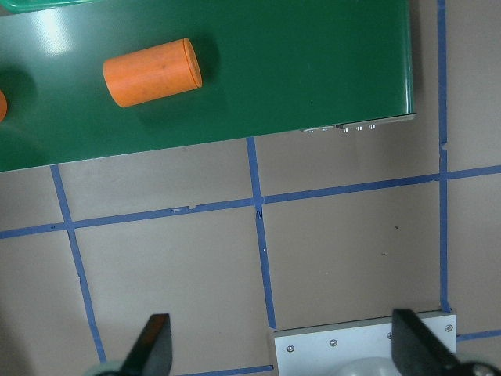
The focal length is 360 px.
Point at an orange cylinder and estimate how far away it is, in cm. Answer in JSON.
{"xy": [160, 70], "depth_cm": 33.6}
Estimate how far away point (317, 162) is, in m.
0.46
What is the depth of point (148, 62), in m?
0.34
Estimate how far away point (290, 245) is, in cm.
48.1
